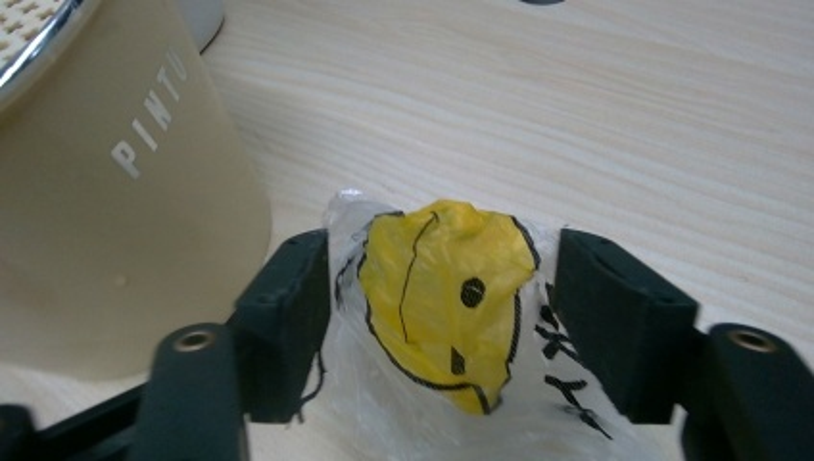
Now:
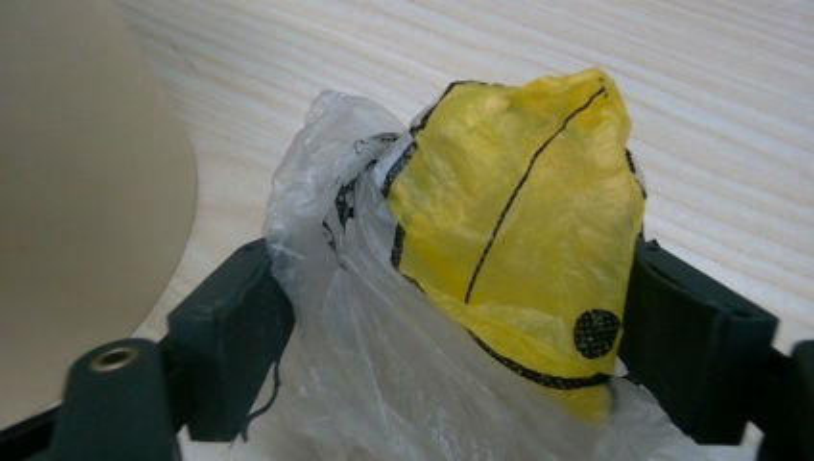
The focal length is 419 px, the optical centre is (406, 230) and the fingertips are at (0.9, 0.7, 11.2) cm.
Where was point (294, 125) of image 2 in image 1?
[332, 185]
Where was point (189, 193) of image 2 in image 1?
[266, 227]
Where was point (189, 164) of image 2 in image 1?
[265, 209]
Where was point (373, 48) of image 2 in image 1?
[384, 131]
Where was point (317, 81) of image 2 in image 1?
[347, 154]
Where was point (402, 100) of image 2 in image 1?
[402, 164]
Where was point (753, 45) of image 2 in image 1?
[655, 114]
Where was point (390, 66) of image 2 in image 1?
[395, 142]
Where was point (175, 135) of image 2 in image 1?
[260, 192]
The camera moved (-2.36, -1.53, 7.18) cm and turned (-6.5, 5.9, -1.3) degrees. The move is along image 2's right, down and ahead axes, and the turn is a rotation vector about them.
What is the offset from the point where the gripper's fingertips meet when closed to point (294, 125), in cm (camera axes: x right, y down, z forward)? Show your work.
Match in image 1: (332, 185)
Lens distortion: small
With the camera's turn undone = (332, 185) rotated by (6.5, -5.9, 1.3) degrees = (286, 132)
Shift in x = 286 − 294 = -8 px, too small to triangulate
Depth ≈ 14.9 cm
Right of the camera = (x − centre x) × depth ÷ focal length = (294 − 406) × 14.9 ÷ 419 = -4.0 cm
Down from the camera = (y − centre y) × depth ÷ focal length = (125 − 230) × 14.9 ÷ 419 = -3.7 cm
Offset = (right, down, depth) − fingertips = (-4.0, -3.7, 14.9) − (0.9, 0.7, 11.2) = (-4.9, -4.4, 3.7) cm
Between the fingers? no
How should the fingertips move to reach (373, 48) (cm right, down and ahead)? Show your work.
Match in image 1: (384, 131)
Lens distortion: small
With the camera's turn undone = (384, 131) rotated by (6.5, -5.9, 1.3) degrees = (342, 77)
Shift in x = 342 − 373 = -31 px
Pixels from centre = 342 − 406 = -64 px
Depth = (focal length × move right − pixels from centre × move ahead) ÷ shift = (419 × (-2.36) − (-64) × 7.18) ÷ (-31) = (-988.84 − (-459.52)) ÷ (-31) = -529.32 ÷ (-31) = 17.1 cm
Right of the camera = (x − centre x) × depth ÷ focal length = (373 − 406) × 17.1 ÷ 419 = -1.3 cm
Down from the camera = (y − centre y) × depth ÷ focal length = (48 − 230) × 17.1 ÷ 419 = -7.4 cm
Offset = (right, down, depth) − fingertips = (-1.3, -7.4, 17.1) − (0.9, 0.7, 11.2) = (-2.2, -8.1, 5.9) cm
Between the fingers? no
